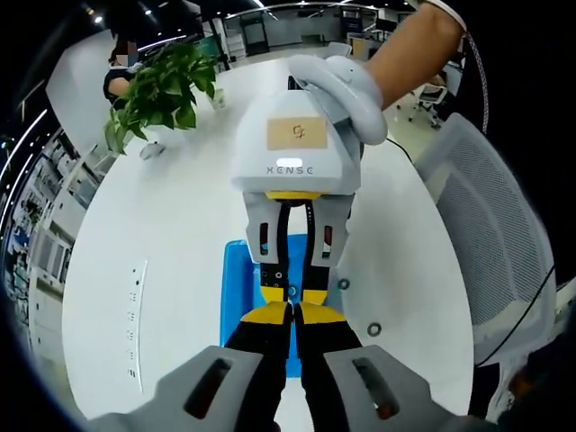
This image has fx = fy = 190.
Between pixel [201, 330] and pixel [441, 226], the one that comes first in depth is pixel [201, 330].
Out of the container seen at [235, 280] and pixel [368, 109], closest to the camera is pixel [368, 109].
Pixel [406, 157] has a depth from the camera of 35.7cm.
